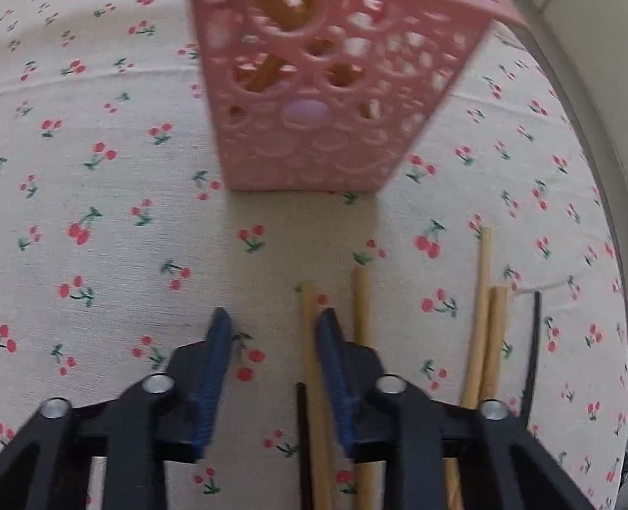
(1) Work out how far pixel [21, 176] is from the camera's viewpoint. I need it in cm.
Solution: 12.5 centimeters.
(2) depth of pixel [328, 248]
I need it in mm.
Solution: 141 millimeters.
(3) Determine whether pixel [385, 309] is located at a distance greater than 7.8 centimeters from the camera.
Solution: Yes.
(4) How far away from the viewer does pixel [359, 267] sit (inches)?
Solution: 5.5 inches.
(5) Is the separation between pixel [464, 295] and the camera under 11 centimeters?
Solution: No.
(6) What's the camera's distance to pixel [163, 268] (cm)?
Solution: 12.8 centimeters.
